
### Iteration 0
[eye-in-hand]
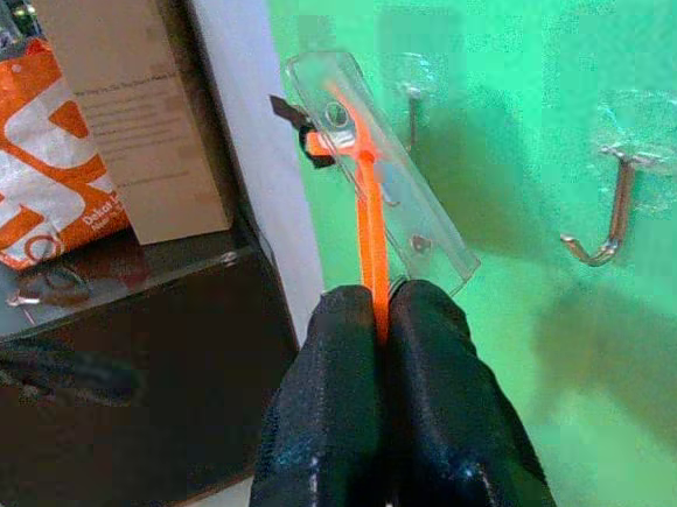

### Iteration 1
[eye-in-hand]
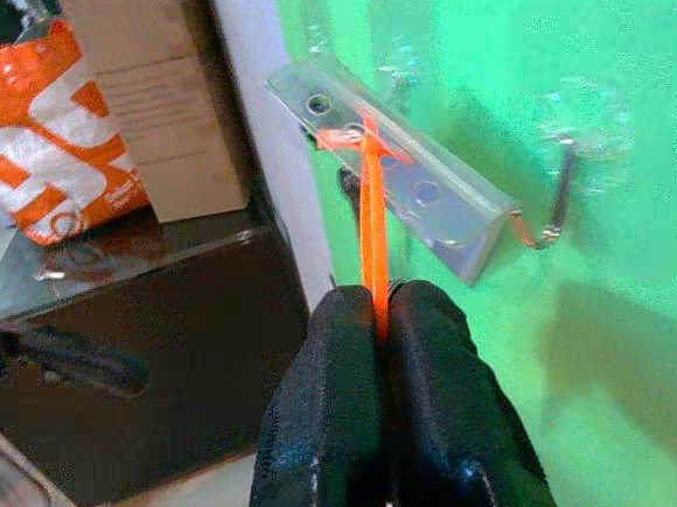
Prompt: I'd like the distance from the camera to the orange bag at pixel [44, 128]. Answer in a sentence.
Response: The depth at the orange bag at pixel [44, 128] is 79.0 cm.

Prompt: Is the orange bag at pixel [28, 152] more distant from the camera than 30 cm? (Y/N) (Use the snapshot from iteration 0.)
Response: Y

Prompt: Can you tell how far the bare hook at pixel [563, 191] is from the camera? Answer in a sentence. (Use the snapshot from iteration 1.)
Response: In camera coordinates, the bare hook at pixel [563, 191] has a depth of 11.7 cm.

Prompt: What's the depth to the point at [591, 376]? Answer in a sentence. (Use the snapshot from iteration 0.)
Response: The depth of the point at [591, 376] is 13.4 cm.

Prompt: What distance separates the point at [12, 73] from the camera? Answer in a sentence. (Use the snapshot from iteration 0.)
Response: Looking through the camera, the point at [12, 73] is about 72.1 cm away.

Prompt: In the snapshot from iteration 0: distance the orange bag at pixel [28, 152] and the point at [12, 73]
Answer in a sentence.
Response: Going straight from the orange bag at pixel [28, 152] to the point at [12, 73] covers 12.1 cm.

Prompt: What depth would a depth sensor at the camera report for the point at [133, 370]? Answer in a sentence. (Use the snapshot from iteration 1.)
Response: The estimated depth of the point at [133, 370] from the camera is 22.1 cm.

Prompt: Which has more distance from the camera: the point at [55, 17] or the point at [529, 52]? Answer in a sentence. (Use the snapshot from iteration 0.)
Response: Of the point at [529, 52] and the point at [55, 17], the one farther from the camera is the point at [55, 17].

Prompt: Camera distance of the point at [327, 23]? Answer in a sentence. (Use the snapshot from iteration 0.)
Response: Seen from the camera, the point at [327, 23] lies at a depth of 22.6 cm.

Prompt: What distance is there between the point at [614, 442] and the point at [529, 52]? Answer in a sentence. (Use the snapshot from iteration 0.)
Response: The point at [614, 442] and the point at [529, 52] sit about 11.0 cm from each other.

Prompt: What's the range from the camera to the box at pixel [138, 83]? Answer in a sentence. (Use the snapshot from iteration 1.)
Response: The distance between the lens and the box at pixel [138, 83] is 74.4 cm.

